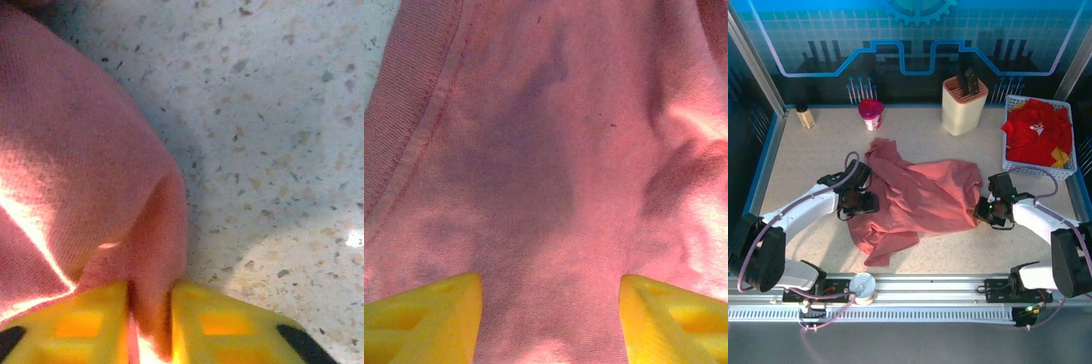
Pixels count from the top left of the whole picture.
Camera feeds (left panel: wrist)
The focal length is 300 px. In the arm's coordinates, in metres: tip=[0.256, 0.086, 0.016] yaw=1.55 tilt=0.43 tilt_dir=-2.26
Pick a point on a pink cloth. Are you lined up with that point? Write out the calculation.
Pink cloth: pixel (14, 190)
Going straight down, the gripper lands at: (148, 295)
Error right in the image ≈ -0.026 m
Error up in the image ≈ 0.036 m
Image right, in the arm's axes = (cos(yaw), sin(yaw)) = (cos(1.55), sin(1.55)) = (0.021, 1.000)
Image up, in the arm's axes = (-sin(yaw), cos(yaw)) = (-1.000, 0.021)
Move = error right * image right + error up * image up = -0.026 * (0.021, 1.000) + 0.036 * (-1.000, 0.021) = (-0.037, -0.025) m
Target = tip + move = (0.256, 0.086) + (-0.037, -0.025) = (0.219, 0.061) m
Length of the move = sqrt((-0.037)^2 + (-0.025)^2) = 0.045 m
Lined up (within 0.02 m)? 0.045 >= 0.02, so no
